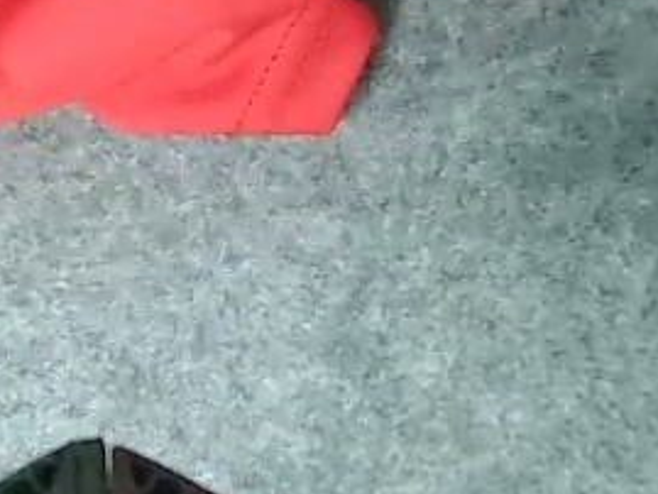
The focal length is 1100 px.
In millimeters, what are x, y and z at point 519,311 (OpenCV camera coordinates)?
(37, 13, 226)

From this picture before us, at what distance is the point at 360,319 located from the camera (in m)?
0.228

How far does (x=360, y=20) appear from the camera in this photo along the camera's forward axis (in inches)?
8.10

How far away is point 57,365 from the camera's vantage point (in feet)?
0.769

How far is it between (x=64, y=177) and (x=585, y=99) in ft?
0.345

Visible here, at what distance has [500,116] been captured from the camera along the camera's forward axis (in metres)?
0.222

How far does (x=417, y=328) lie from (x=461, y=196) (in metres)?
0.028

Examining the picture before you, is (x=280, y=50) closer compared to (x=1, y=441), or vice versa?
(x=280, y=50)

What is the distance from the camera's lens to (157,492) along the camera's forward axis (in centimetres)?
12.0

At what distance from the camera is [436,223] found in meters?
0.225

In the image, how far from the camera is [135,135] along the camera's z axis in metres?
0.228

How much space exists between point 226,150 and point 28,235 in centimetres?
4.7

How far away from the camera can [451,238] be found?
8.88 inches

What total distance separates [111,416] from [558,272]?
0.097 metres

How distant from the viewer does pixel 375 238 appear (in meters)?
0.227

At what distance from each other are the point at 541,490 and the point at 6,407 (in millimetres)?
114

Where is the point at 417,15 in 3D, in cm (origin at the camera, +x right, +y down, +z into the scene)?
(1.7, -4.5, 22.1)

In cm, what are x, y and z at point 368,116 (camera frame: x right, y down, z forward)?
(0.8, -2.6, 22.4)
